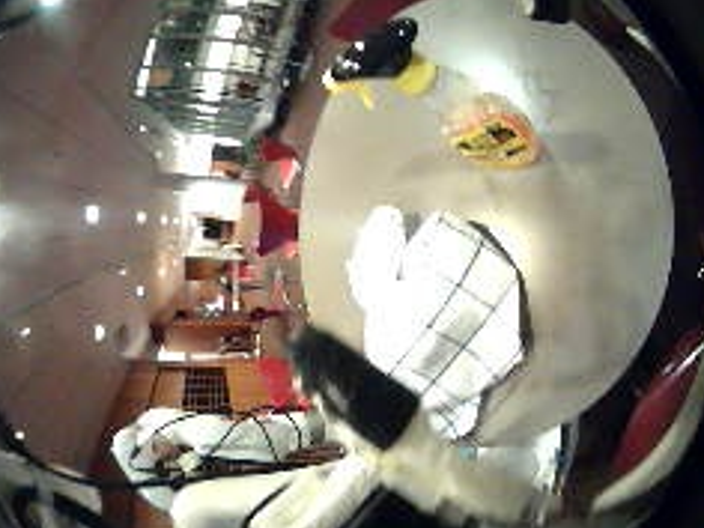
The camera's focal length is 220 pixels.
Question: How far is the checked cloth at [442, 314] from where the picture was taken, in millimeters? Return JSON.
Answer: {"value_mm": 252}

Question: The spot at [222, 457] vs the spot at [311, 102], which is nearer the lens? Return JSON.
Answer: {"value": "spot at [222, 457]"}

Question: Based on this photo, what's the distance between the spot at [374, 180] and the checked cloth at [442, 314], in millimeters? Return JSON.
Answer: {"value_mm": 334}

Question: How far does the camera sit from the spot at [374, 180], in millimeters? Return JSON.
Answer: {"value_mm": 483}

